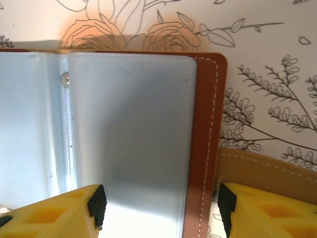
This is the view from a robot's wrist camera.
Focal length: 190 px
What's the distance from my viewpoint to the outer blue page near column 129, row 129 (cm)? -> approx. 8.6 cm
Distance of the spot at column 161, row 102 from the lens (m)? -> approx. 0.079 m
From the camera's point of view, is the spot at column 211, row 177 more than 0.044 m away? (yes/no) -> yes
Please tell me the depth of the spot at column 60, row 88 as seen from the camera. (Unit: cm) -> approx. 9.7 cm
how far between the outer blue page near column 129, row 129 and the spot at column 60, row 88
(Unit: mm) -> approx. 43 mm
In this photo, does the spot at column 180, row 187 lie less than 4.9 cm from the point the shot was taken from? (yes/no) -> no
